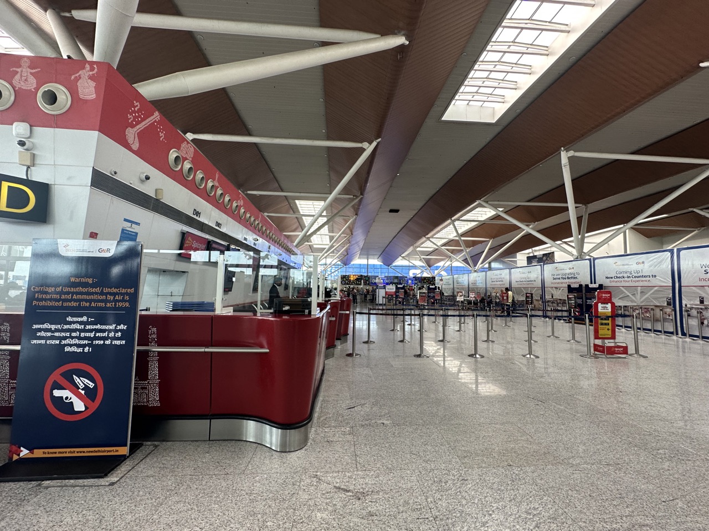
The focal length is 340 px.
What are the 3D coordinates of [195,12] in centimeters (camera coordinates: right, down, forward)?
(-337, -537, 723)

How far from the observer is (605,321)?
8492 mm

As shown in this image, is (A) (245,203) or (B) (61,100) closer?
(B) (61,100)

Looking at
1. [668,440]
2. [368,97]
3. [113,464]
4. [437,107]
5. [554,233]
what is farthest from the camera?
[554,233]

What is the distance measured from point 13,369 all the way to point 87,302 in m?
1.13

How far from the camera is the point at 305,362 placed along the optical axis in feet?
11.1

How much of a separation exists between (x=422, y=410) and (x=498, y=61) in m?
9.76

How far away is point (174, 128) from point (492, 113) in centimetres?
1063

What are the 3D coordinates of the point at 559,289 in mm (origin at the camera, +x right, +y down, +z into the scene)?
(11445, 1313, 18969)

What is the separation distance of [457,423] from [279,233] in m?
18.5

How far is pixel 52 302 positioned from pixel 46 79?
285 centimetres

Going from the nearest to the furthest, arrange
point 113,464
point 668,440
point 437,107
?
point 113,464 → point 668,440 → point 437,107

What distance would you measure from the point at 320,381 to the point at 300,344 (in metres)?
2.45

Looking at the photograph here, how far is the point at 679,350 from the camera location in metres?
9.12

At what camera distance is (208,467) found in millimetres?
2842

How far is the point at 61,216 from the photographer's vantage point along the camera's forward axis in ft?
13.0

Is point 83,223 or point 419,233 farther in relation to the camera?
point 419,233

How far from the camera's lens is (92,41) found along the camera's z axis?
7441 mm

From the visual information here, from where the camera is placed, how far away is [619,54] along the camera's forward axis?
319 inches

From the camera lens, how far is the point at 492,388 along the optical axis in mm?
5387

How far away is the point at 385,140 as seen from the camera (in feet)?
38.7

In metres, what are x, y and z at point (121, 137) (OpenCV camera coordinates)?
(-3.05, -1.68, 4.45)

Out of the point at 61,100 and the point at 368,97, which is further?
the point at 368,97
